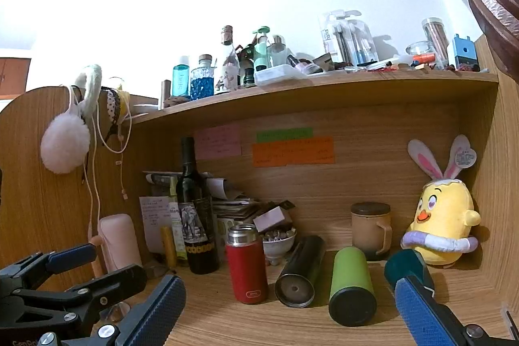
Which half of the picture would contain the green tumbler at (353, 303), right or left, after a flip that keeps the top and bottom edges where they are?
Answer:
left
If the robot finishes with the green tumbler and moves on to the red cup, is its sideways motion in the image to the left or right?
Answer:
left
